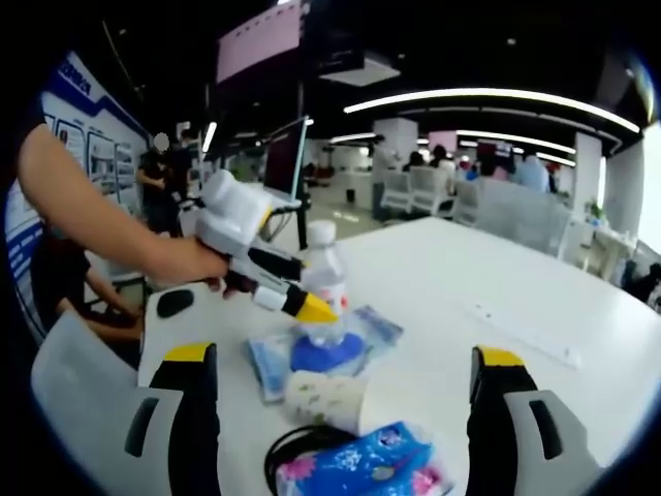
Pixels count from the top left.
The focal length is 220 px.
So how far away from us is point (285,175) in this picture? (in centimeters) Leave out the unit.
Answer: 60.1
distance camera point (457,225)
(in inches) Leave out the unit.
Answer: 35.0
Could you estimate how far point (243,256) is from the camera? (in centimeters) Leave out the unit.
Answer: 20.5
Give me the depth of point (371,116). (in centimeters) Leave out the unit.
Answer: 471.7
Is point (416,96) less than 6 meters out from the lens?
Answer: Yes
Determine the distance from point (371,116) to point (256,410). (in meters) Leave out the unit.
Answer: 5.836
